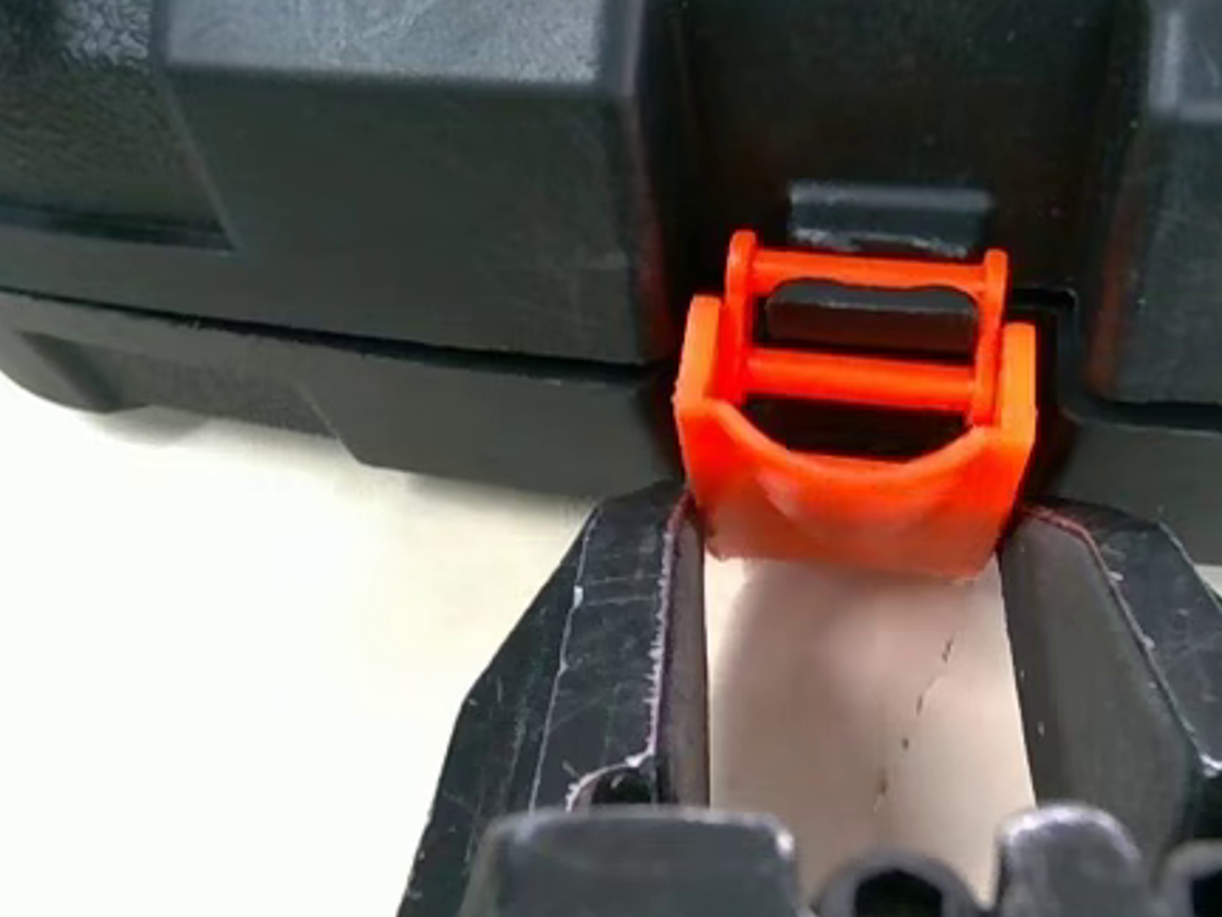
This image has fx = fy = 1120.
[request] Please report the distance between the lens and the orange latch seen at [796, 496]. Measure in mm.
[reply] ~89 millimeters
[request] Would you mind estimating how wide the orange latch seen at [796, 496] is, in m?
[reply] ~0.027 meters
